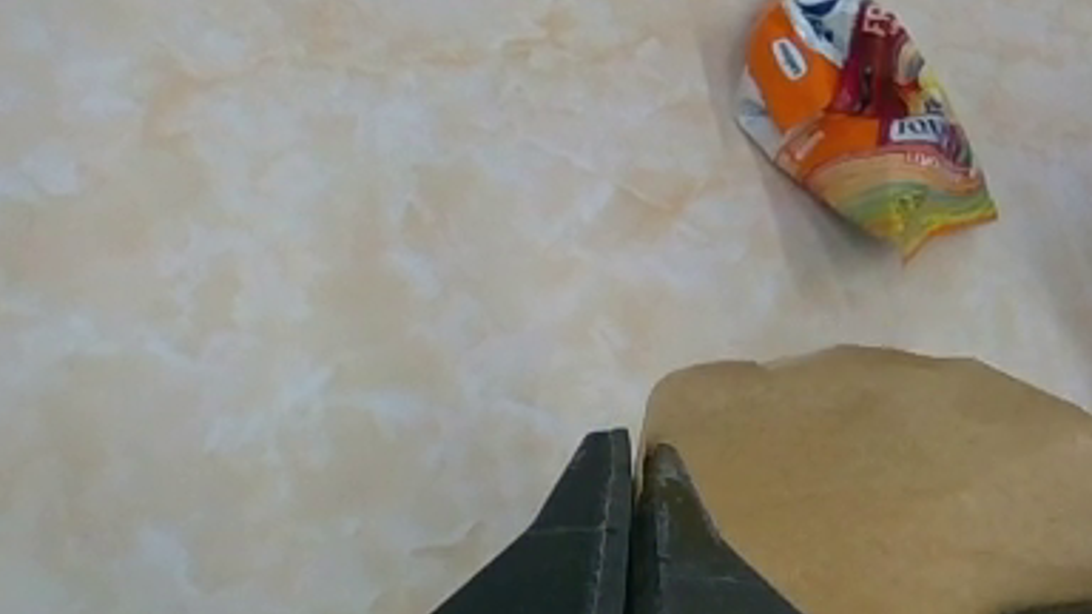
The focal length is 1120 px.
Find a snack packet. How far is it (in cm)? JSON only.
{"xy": [840, 98], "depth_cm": 48.2}
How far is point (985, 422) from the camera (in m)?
0.163
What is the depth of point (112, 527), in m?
0.343
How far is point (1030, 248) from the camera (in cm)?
55.5
